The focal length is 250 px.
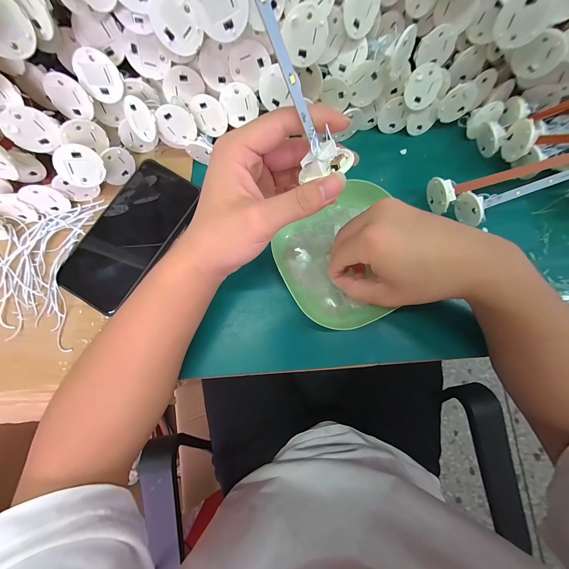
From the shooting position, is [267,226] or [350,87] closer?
[267,226]

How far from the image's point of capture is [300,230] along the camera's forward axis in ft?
0.926

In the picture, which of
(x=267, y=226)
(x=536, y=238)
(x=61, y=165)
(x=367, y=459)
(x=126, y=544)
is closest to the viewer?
(x=267, y=226)

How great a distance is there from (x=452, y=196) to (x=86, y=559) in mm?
416

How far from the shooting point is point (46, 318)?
0.845ft

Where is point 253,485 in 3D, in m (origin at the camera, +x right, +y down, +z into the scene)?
(-0.044, 0.285, 0.356)

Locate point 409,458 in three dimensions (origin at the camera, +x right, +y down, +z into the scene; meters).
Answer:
(0.204, 0.284, 0.409)

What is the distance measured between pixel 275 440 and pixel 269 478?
6.1 centimetres

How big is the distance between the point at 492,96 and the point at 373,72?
16.1 cm

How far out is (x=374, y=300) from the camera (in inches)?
8.35

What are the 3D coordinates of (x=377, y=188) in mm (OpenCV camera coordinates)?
(98, -102, 265)

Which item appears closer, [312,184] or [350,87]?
[312,184]

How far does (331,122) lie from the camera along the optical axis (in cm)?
15.7

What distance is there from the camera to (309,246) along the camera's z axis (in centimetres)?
27.6

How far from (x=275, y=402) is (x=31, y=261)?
1.237 ft

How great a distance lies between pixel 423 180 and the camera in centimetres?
30.9

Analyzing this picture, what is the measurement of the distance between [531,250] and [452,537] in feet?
1.011

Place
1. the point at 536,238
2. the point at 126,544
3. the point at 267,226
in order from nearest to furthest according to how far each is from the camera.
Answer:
the point at 267,226 → the point at 126,544 → the point at 536,238

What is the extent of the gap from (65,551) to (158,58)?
1.275 feet

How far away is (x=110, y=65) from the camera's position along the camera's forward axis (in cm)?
22.3

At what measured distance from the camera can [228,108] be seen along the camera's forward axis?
10.04 inches

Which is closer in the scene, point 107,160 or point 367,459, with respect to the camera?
point 107,160

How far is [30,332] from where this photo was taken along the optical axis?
25.5 centimetres
